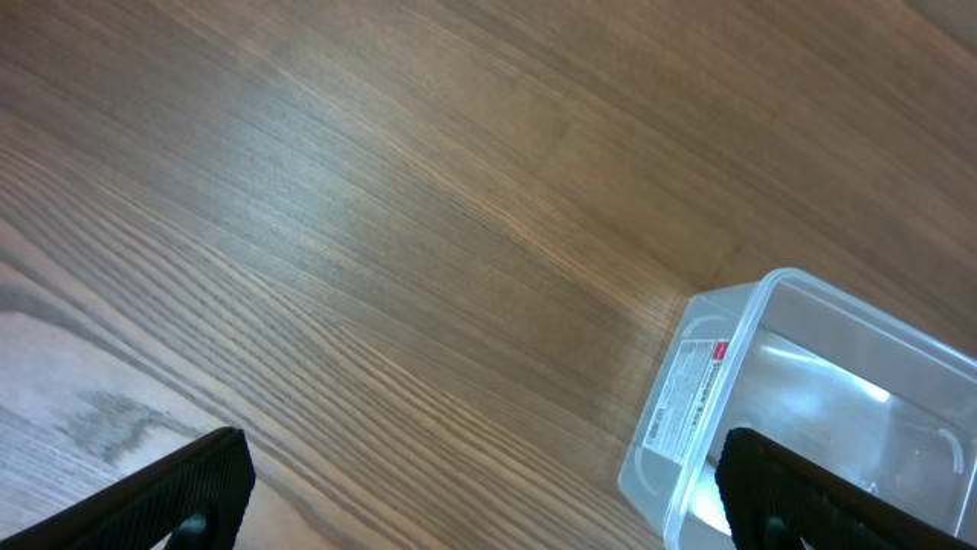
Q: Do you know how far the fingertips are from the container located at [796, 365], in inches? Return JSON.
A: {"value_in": 15.2}
